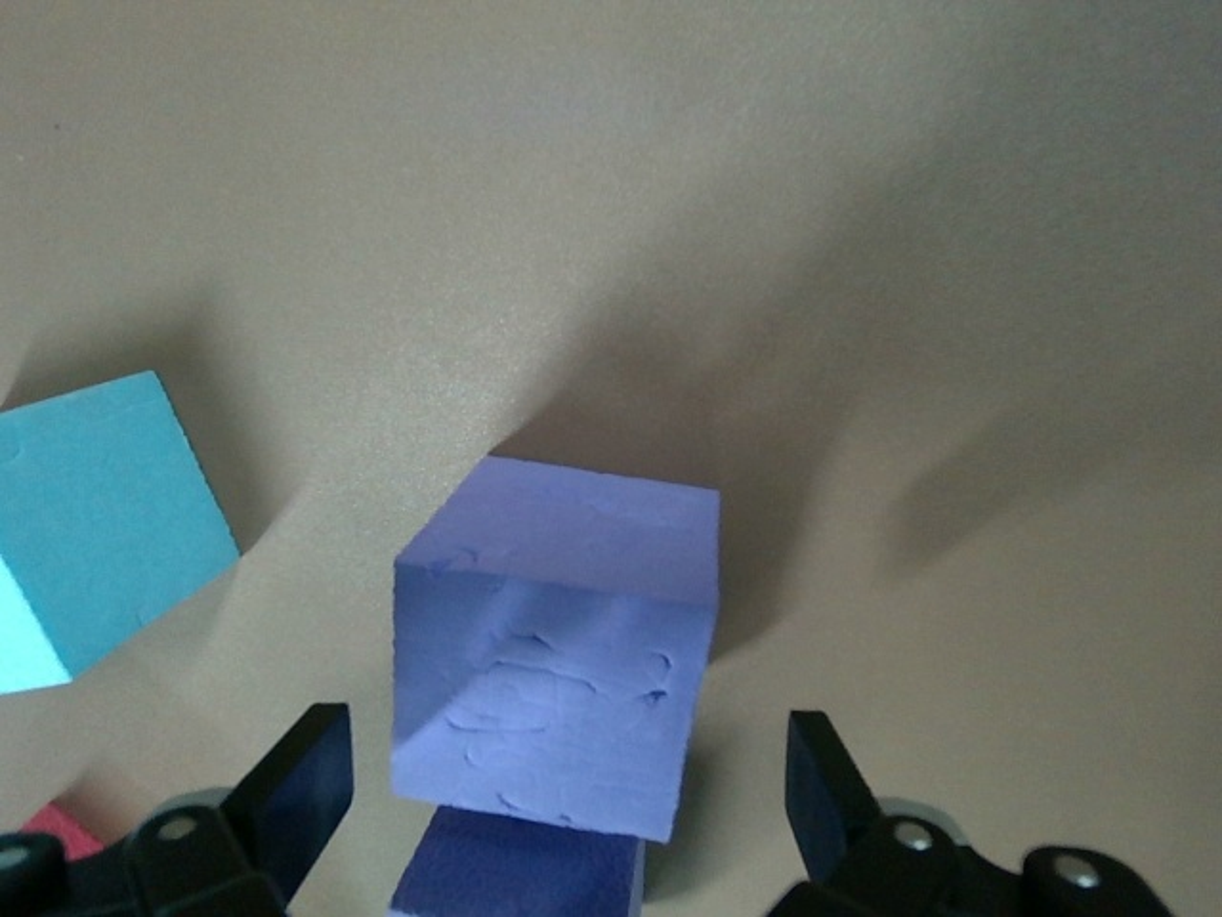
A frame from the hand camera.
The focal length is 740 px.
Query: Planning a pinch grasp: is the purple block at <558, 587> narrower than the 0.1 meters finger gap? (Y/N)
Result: Y.
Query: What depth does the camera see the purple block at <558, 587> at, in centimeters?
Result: It's 14.0 centimeters away.
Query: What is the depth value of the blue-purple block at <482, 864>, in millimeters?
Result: The blue-purple block at <482, 864> sits about 191 millimeters away.
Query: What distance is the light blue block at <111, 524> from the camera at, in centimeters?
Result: Approximately 18.1 centimeters.
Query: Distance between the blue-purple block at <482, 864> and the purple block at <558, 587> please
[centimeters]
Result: About 9.9 centimeters, straight-line.
